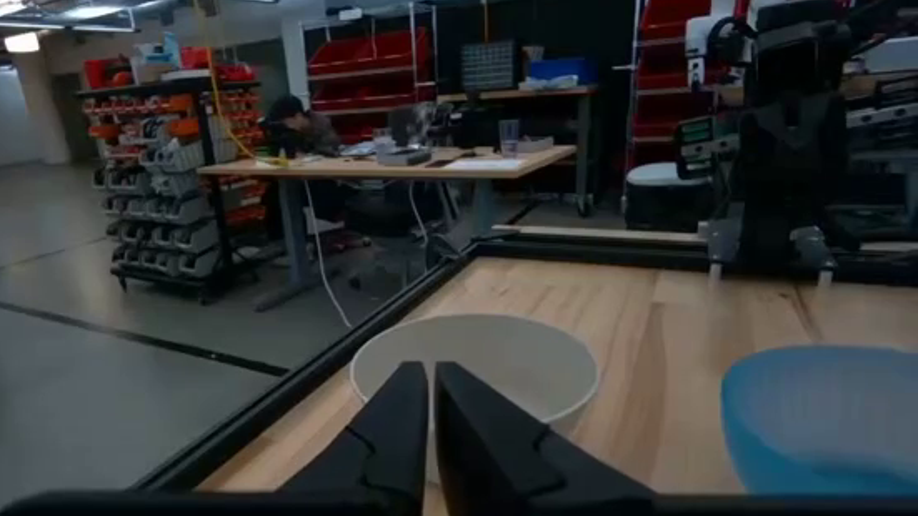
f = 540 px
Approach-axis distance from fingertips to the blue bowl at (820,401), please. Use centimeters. 20.9
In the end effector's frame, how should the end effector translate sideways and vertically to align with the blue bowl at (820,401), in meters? 0.272 to the right and 0.127 down
